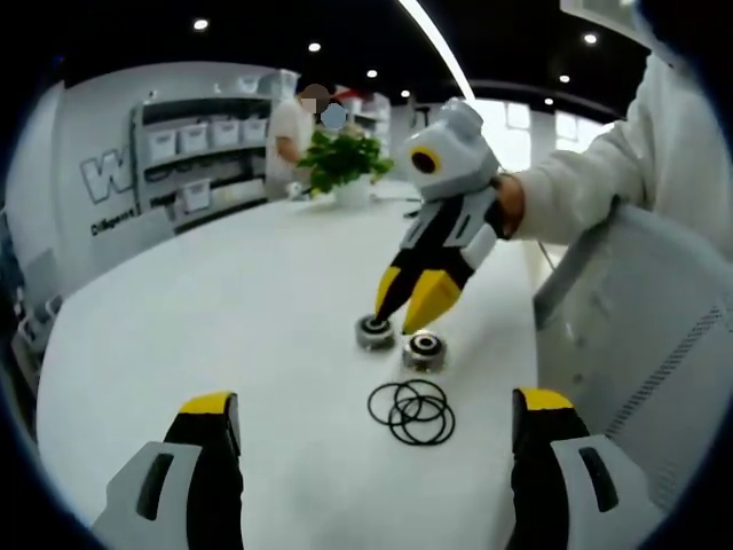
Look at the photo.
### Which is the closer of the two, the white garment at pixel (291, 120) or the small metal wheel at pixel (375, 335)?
the small metal wheel

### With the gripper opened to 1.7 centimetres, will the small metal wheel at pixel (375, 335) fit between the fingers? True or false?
false

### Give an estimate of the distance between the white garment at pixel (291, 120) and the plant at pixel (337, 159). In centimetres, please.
76.2 centimetres

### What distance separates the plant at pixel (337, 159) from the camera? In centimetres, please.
76.8 centimetres

